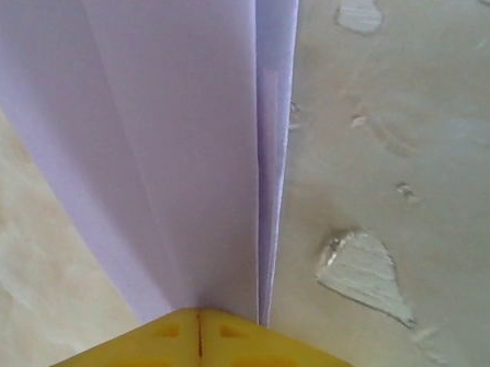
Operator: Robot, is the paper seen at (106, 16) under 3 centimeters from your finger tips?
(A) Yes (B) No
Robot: (B) No
